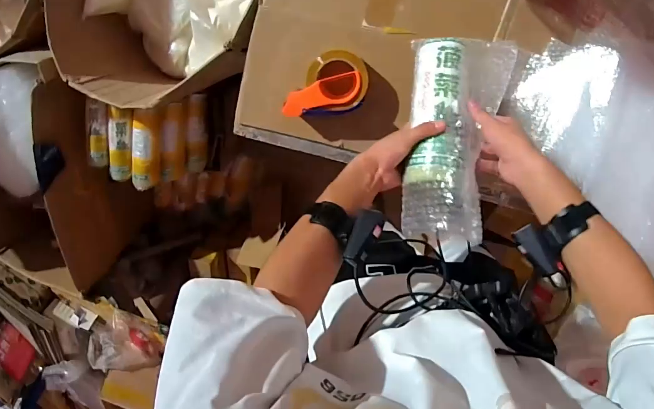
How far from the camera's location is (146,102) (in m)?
0.797

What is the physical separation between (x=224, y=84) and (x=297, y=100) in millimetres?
521

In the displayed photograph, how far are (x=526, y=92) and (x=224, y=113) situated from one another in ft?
2.828

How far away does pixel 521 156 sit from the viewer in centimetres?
43.4

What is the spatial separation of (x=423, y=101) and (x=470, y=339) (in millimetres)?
342

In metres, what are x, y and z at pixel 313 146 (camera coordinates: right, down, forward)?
(-0.028, -0.115, 0.770)

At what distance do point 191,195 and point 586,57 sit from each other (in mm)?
1349

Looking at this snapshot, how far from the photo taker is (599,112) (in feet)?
1.747

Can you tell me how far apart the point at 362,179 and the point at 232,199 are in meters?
1.143

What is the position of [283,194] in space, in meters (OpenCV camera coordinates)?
(-0.163, -0.035, 1.431)

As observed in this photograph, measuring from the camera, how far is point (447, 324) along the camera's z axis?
1.347ft

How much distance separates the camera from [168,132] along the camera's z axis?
101.4 cm

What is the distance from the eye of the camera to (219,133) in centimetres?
116.0

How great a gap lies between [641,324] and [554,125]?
43.8 centimetres

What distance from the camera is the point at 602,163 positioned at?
573mm

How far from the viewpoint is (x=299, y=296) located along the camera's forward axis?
0.424 m

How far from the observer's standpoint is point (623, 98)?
0.524m

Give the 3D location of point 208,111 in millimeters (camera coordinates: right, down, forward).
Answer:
(-361, -266, 1082)
